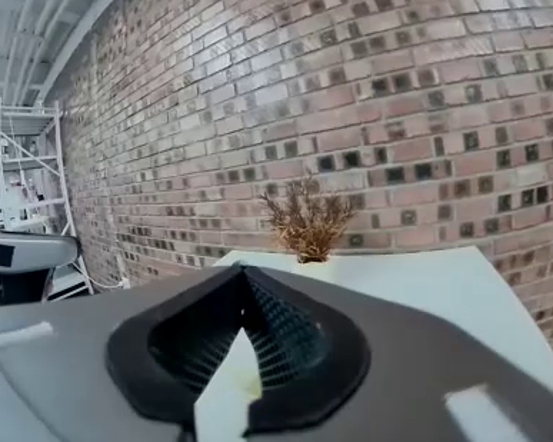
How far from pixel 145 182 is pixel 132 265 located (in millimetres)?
624

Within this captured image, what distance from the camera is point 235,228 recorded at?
2.664ft

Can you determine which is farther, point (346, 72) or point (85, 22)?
point (85, 22)

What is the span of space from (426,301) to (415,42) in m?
0.618

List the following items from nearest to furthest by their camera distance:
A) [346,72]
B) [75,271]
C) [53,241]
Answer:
[53,241]
[346,72]
[75,271]

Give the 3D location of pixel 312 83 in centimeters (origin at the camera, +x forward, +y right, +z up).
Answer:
(54.1, 11.5, 38.8)

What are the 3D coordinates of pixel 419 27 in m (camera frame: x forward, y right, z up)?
(0.380, 0.410, 0.473)

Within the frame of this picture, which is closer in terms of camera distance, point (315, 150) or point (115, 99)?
point (315, 150)

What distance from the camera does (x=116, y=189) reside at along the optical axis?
1.092m

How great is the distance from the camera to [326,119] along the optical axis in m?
0.564

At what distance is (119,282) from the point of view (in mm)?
1408

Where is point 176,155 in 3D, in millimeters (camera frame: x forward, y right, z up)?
(818, -424, 267)

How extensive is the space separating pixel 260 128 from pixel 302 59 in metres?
0.252

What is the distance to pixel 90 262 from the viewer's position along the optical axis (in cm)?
162.0

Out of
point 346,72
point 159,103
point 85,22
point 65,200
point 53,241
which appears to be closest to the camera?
point 53,241

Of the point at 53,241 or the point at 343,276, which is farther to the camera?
the point at 343,276

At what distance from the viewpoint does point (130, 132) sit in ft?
2.964

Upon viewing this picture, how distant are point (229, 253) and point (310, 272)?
0.398 m

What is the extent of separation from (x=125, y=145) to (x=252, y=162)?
81.2cm

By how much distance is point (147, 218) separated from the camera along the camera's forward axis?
1.023 metres

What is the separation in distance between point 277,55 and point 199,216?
0.683m

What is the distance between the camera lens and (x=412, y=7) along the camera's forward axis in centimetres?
36.0

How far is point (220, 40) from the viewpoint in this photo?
1.902 feet
